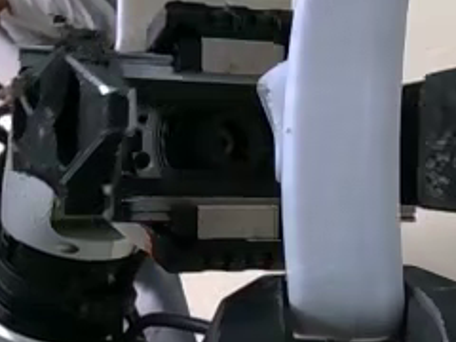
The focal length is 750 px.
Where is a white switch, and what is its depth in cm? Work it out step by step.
Position in the image: (342, 114)
Opposite edges: (284, 117), (400, 121)
Apparent size = sqrt((400 - 284)^2 + (121 - 117)^2) = 116 px
Real size ≈ 1.4 cm
Distance = focal length * real size / apparent size = 750 * 1.4 / 116 = 9.1 cm
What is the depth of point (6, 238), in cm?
30.9
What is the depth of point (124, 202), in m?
0.155
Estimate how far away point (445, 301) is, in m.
0.081
